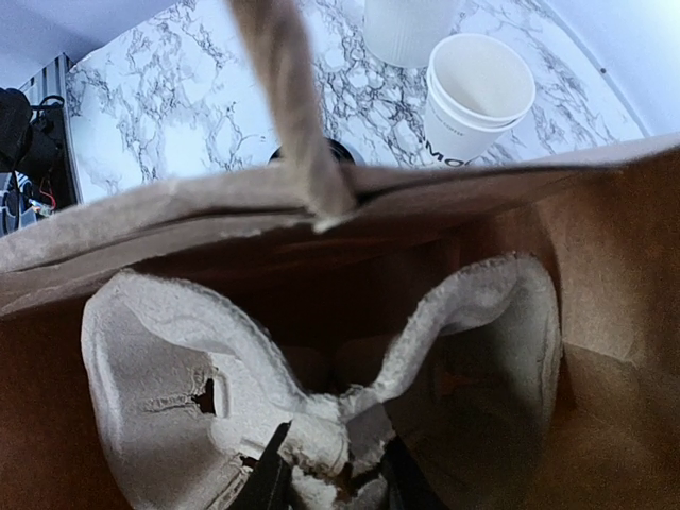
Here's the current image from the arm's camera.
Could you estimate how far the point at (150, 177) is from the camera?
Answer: It's 38.2 cm away.
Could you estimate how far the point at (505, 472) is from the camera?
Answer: It's 10.1 cm away.
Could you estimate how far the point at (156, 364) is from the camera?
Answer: It's 10.5 cm away.
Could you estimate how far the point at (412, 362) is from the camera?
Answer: It's 6.5 cm away.
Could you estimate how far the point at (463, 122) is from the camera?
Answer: It's 25.7 cm away.
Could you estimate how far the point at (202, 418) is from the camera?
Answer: It's 11.8 cm away.
